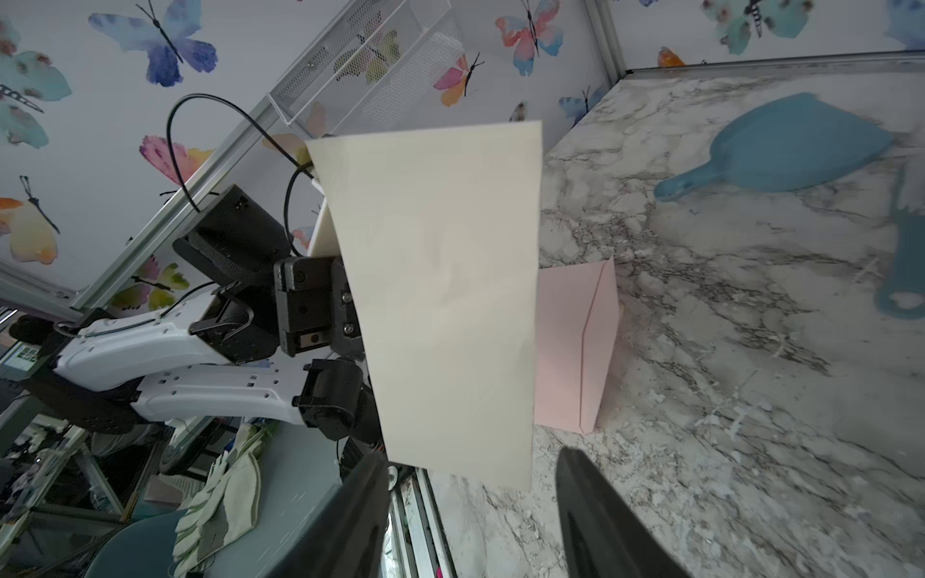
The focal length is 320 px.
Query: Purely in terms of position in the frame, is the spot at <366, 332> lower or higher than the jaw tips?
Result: In the frame, the spot at <366, 332> appears higher than the jaw tips.
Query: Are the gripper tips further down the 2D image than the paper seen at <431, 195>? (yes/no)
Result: Yes.
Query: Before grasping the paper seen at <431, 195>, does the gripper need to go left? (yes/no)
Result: Yes.
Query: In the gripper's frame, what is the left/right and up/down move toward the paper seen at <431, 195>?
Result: It's 13 millimetres left and 64 millimetres up.
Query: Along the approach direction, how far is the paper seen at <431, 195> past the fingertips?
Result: 53 millimetres from the fingertips.
